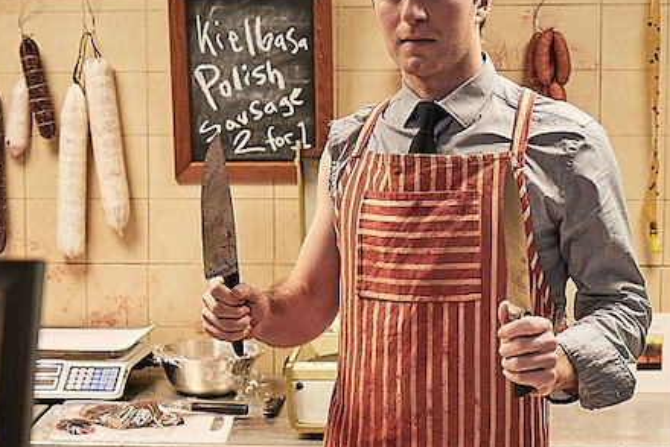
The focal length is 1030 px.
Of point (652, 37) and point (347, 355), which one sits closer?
point (347, 355)

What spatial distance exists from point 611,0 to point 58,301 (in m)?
1.93

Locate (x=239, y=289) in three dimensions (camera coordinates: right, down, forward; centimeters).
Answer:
(-15, 10, 158)

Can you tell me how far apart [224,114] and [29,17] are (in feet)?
2.25

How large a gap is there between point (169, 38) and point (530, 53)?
1.08 meters

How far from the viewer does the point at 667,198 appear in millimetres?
3096

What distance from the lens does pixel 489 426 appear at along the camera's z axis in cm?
169

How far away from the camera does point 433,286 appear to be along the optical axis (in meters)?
1.73

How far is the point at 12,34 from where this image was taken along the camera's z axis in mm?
3208

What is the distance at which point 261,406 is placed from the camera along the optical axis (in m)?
2.79

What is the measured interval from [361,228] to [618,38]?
1.61 m

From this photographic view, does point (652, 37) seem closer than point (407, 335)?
No

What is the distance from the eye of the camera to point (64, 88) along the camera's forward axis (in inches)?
126

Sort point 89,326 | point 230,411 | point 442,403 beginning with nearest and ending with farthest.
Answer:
point 442,403 < point 230,411 < point 89,326

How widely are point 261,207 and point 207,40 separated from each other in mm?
535

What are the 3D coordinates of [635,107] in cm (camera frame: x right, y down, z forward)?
(90, -35, 307)

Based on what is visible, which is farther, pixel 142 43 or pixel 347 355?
pixel 142 43

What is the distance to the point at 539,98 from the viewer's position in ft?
5.84

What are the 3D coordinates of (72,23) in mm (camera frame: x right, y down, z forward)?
(-812, -619, 3184)

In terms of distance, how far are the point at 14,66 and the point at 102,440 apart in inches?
51.0

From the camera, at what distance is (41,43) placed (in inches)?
126

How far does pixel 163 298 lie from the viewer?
325 centimetres

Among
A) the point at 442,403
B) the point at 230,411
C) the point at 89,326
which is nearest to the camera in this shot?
the point at 442,403
